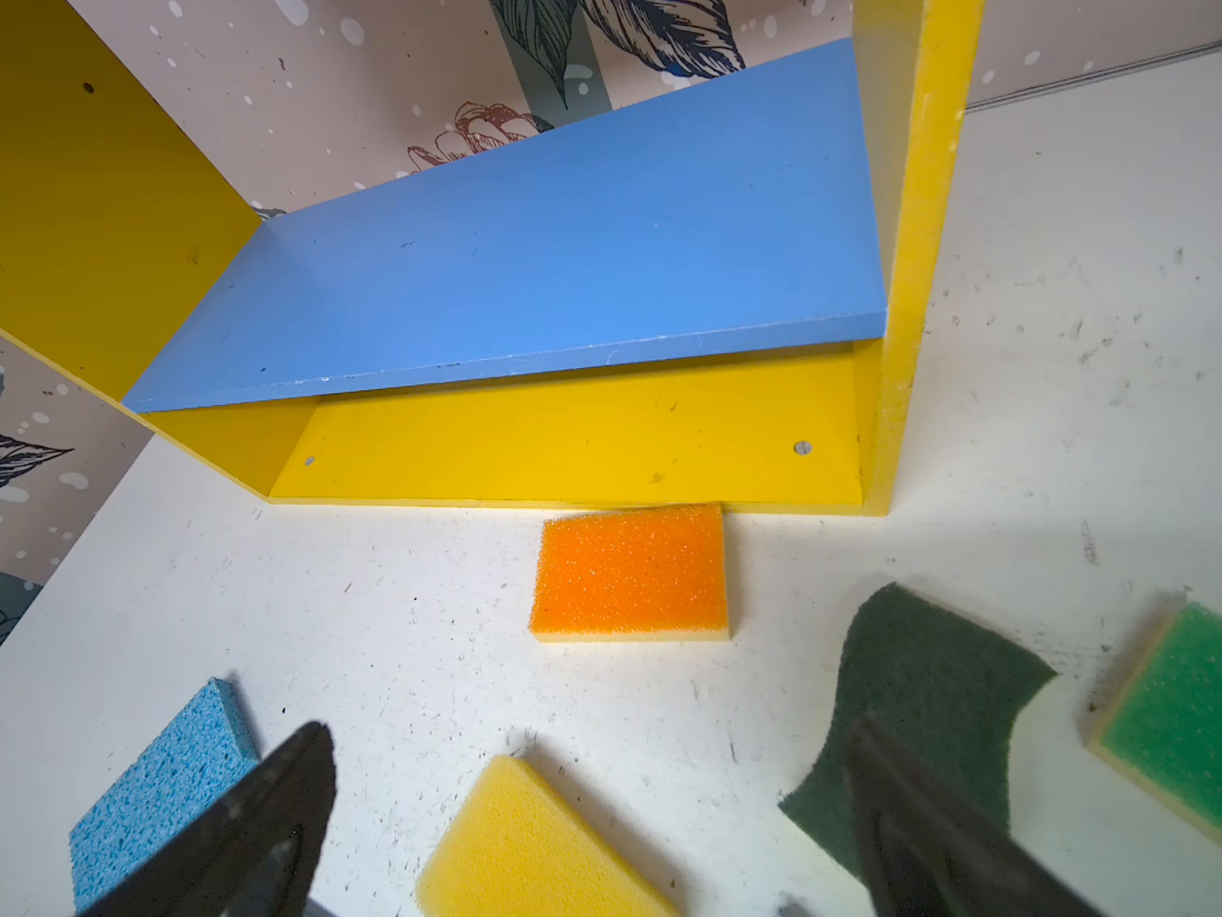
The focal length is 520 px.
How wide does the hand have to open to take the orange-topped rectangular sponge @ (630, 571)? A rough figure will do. 7 cm, roughly.
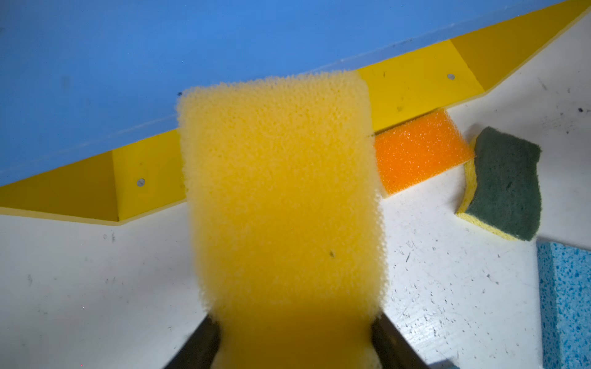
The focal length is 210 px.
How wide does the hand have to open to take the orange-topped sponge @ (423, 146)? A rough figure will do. 7 cm, roughly.
